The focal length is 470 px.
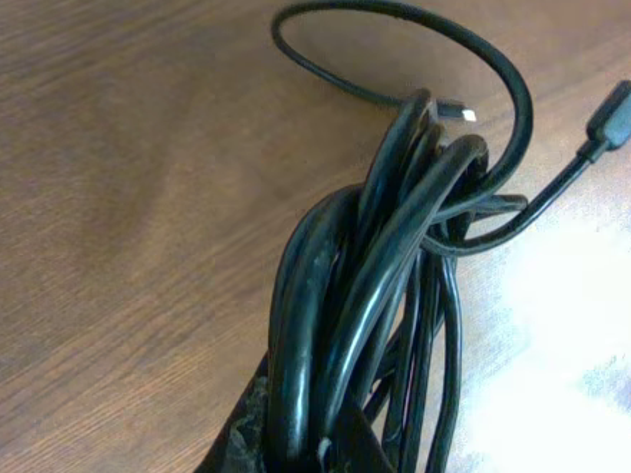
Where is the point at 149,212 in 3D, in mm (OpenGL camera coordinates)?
(-101, 14, -283)

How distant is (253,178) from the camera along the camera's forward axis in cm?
30.1

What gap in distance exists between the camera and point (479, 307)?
33.0 centimetres

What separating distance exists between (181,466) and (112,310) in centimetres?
10.2

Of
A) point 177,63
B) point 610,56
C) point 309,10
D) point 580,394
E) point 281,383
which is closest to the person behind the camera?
point 281,383

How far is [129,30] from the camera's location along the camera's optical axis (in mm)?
291

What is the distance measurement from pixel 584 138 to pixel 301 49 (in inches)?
9.08

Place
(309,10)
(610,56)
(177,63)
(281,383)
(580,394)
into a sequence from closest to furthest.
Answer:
(281,383) < (177,63) < (309,10) < (580,394) < (610,56)

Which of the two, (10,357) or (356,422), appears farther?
(10,357)

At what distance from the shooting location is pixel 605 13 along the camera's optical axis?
384mm

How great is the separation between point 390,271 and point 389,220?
0.037 ft

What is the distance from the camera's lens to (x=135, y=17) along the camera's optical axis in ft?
0.961

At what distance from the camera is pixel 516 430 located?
328 millimetres

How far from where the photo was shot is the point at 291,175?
0.307m

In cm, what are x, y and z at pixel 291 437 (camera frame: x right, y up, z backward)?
(-0.4, -3.0, -6.9)

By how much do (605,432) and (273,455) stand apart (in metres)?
0.370

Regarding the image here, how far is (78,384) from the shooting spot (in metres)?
0.264

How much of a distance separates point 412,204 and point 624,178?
14.44 inches

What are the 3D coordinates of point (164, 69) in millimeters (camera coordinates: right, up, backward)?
(-96, 106, -294)

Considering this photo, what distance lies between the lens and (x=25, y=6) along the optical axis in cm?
27.7

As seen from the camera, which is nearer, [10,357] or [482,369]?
[10,357]

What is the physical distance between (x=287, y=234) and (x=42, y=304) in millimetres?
150

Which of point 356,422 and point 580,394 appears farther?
point 580,394
